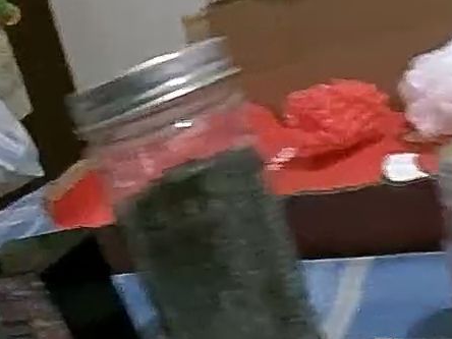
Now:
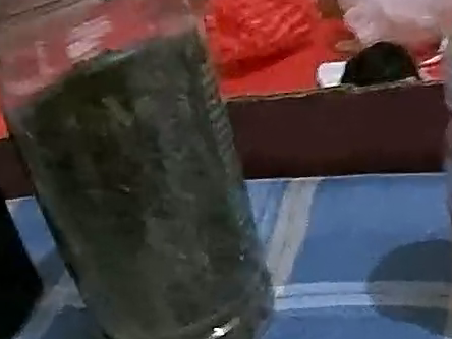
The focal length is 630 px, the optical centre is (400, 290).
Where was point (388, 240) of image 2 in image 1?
[429, 306]
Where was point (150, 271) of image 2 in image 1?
[223, 328]
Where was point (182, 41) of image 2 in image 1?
[243, 155]
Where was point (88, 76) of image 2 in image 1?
[173, 184]
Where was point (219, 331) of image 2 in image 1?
out of view
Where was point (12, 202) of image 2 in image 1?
[118, 277]
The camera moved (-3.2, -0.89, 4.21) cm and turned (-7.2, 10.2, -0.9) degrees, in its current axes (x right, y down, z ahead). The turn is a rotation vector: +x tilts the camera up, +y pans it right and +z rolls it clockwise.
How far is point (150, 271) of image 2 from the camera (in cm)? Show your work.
In image 1: (223, 328)
Lens distortion: too large to triangulate
Depth ≈ 15.1 cm
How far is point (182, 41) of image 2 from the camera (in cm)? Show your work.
In image 1: (243, 155)
Lens distortion: too large to triangulate
Depth ≈ 13.3 cm
